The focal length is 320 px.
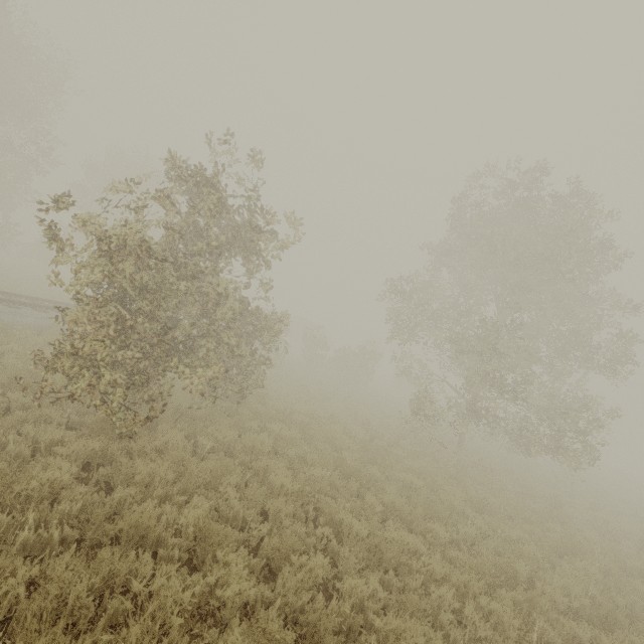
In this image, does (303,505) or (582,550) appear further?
(582,550)

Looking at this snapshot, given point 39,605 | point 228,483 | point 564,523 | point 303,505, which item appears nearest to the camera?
point 39,605

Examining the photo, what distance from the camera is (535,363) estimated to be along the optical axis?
46.8 feet

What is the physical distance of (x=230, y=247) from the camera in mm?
8562

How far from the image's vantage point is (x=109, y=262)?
580 cm

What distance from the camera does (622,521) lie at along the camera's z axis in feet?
45.4

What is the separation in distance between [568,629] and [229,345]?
8.82 meters

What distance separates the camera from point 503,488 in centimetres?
1346

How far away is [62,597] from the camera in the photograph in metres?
3.20

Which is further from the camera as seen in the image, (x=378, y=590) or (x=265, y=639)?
(x=378, y=590)

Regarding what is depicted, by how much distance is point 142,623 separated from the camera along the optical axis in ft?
10.4

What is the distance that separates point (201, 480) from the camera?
5.71 m

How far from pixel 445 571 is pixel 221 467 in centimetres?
443

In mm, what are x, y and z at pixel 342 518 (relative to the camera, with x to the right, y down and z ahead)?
(431, 4110, 6727)

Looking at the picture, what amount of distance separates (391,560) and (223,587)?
11.1ft

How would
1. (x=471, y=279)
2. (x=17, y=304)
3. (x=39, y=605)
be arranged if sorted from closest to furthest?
(x=39, y=605) < (x=17, y=304) < (x=471, y=279)

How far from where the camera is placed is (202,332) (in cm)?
862

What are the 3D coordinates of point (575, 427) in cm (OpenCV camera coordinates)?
(989, 411, 1259)

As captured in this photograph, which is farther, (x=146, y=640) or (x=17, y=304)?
(x=17, y=304)

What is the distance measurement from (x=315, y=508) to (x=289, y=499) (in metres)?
1.12

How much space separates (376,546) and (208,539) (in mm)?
3603

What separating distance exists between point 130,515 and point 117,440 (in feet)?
7.27
